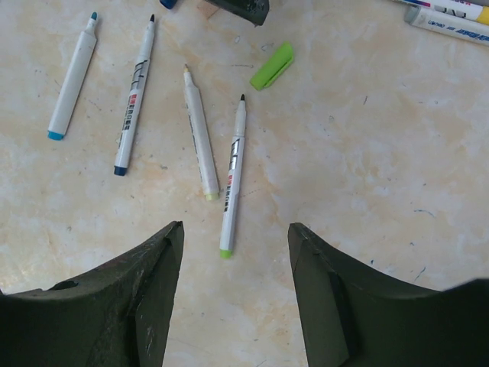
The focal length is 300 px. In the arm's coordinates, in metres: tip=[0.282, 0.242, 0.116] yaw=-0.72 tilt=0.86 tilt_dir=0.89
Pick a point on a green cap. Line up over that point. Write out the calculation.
Green cap: pixel (283, 57)
Where the gripper would land: (243, 208)
Offset right in the picture ≈ 0.031 m
Offset up in the picture ≈ 0.120 m
Picture right, in the arm's axes = (cos(yaw), sin(yaw)) = (cos(-0.72), sin(-0.72)) = (0.752, -0.659)
Picture up, in the arm's axes = (-sin(yaw), cos(yaw)) = (0.659, 0.752)
Move = offset right * picture right + offset up * picture up = 0.031 * (0.752, -0.659) + 0.120 * (0.659, 0.752) = (0.102, 0.070) m
Target = tip + move = (0.282, 0.242) + (0.102, 0.070) = (0.384, 0.312) m
Length of the move = sqrt(0.102^2 + 0.070^2) = 0.124 m
Already lined up (within 0.02 m)? 0.124 >= 0.02, so no
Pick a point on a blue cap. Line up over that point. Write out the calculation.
Blue cap: pixel (53, 135)
Where the gripper would land: (243, 208)
Offset right in the picture ≈ -0.160 m
Offset up in the picture ≈ 0.060 m
Picture right, in the arm's axes = (cos(yaw), sin(yaw)) = (cos(-0.72), sin(-0.72)) = (0.752, -0.659)
Picture up, in the arm's axes = (-sin(yaw), cos(yaw)) = (0.659, 0.752)
Move = offset right * picture right + offset up * picture up = -0.160 * (0.752, -0.659) + 0.060 * (0.659, 0.752) = (-0.081, 0.151) m
Target = tip + move = (0.282, 0.242) + (-0.081, 0.151) = (0.201, 0.393) m
Length of the move = sqrt((-0.081)^2 + 0.151^2) = 0.171 m
Already lined up (within 0.02 m)? 0.171 >= 0.02, so no
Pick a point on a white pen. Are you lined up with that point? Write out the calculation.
White pen: pixel (238, 139)
Where the gripper would land: (243, 208)
Offset right in the picture ≈ -0.004 m
Offset up in the picture ≈ 0.056 m
Picture right, in the arm's axes = (cos(yaw), sin(yaw)) = (cos(-0.72), sin(-0.72)) = (0.752, -0.659)
Picture up, in the arm's axes = (-sin(yaw), cos(yaw)) = (0.659, 0.752)
Move = offset right * picture right + offset up * picture up = -0.004 * (0.752, -0.659) + 0.056 * (0.659, 0.752) = (0.034, 0.045) m
Target = tip + move = (0.282, 0.242) + (0.034, 0.045) = (0.316, 0.287) m
Length of the move = sqrt(0.034^2 + 0.045^2) = 0.056 m
Lined up (within 0.02 m)? 0.056 >= 0.02, so no
